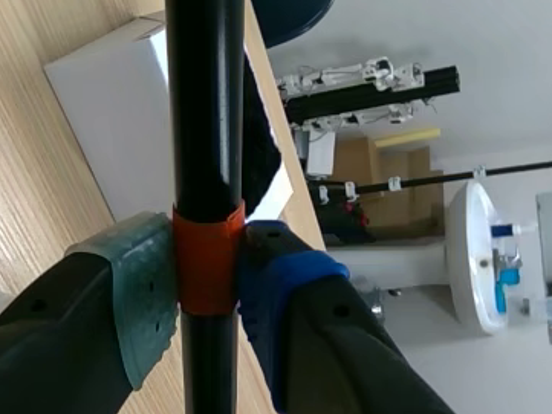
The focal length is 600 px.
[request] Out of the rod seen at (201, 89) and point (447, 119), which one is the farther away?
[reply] point (447, 119)
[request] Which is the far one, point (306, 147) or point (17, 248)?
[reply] point (306, 147)
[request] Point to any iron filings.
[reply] The camera can't see the iron filings from here.
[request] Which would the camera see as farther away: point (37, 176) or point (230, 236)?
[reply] point (37, 176)
